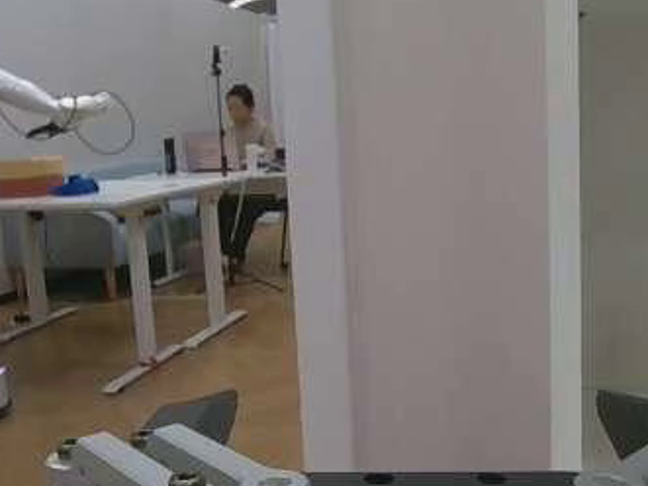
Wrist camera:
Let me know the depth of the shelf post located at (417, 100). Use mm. 699 mm
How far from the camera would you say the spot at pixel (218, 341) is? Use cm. 366.8 cm
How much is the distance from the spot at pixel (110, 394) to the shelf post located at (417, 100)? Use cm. 257.2 cm
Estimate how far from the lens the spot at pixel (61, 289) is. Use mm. 4942 mm
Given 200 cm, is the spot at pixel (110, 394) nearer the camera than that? no
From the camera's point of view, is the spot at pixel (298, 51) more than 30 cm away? yes
